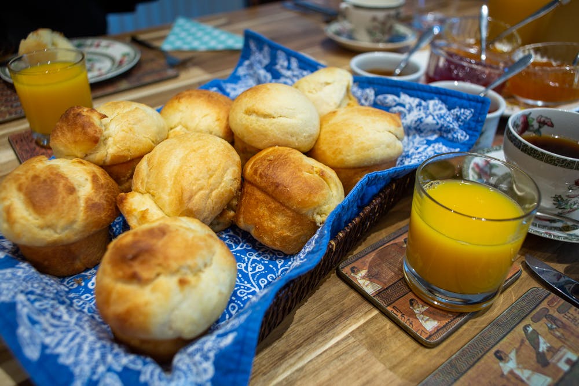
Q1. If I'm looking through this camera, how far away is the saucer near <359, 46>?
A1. 73 centimetres

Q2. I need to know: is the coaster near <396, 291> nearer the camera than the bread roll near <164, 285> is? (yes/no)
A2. No

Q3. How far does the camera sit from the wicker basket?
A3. 37 centimetres

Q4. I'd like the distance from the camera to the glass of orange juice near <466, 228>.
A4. 33 centimetres

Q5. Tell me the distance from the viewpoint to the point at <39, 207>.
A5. 33 centimetres

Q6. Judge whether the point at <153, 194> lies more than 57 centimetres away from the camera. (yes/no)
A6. No

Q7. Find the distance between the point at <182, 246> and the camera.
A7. 30 centimetres

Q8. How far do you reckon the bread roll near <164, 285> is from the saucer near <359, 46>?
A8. 54 centimetres

